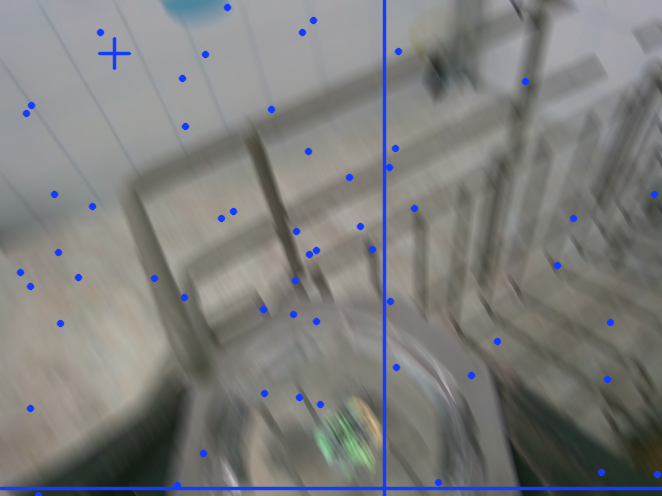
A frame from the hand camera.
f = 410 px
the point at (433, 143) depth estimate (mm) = 160
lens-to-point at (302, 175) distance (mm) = 508
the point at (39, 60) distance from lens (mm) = 441
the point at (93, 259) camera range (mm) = 451
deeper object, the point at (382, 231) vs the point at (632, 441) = point at (632, 441)
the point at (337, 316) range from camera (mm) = 94
